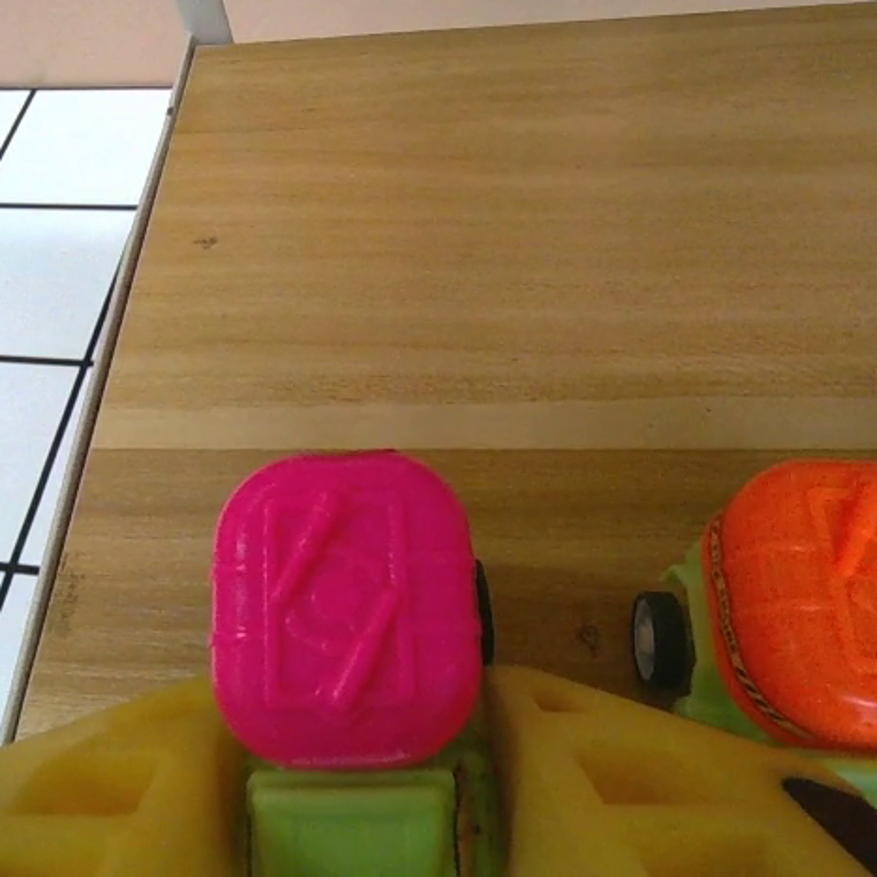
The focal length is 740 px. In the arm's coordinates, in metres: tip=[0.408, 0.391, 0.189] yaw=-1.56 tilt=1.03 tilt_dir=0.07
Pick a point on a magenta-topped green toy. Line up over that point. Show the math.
Magenta-topped green toy: at (346, 605)
Where the gripper would land: (365, 707)
Offset right in the image ≈ 0.001 m
Offset up in the image ≈ 0.002 m
Image right, in the arm's axes = (cos(yaw), sin(yaw)) = (cos(-1.56), sin(-1.56)) = (0.011, -1.000)
Image up, in the arm's axes = (-sin(yaw), cos(yaw)) = (1.000, 0.011)
Move = offset right × image right + offset up × image up = 0.001 × (0.011, -1.000) + 0.002 × (1.000, 0.011) = (0.002, -0.001) m
New position = tip + move = (0.408, 0.391) + (0.002, -0.001) = (0.410, 0.390) m
Length of the move = √(0.002² + (-0.001)²) = 0.002 m
Lined up before the move (within 0.02 m)? 0.002 < 0.02, so yes
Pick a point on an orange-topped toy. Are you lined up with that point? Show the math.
Orange-topped toy: at (838, 605)
Where the gripper would land: (365, 707)
Offset right in the image ≈ 0.048 m
Offset up in the image ≈ 0.002 m
Image right, in the arm's axes = (cos(yaw), sin(yaw)) = (cos(-1.56), sin(-1.56)) = (0.011, -1.000)
Image up, in the arm's axes = (-sin(yaw), cos(yaw)) = (1.000, 0.011)
Move = offset right × image right + offset up × image up = 0.048 × (0.011, -1.000) + 0.002 × (1.000, 0.011) = (0.003, -0.048) m
New position = tip + move = (0.408, 0.391) + (0.003, -0.048) = (0.411, 0.343) m
Length of the move = √(0.003² + (-0.048)²) = 0.048 m
Lined up (within 0.02 m)? 0.048 ≥ 0.02, so no
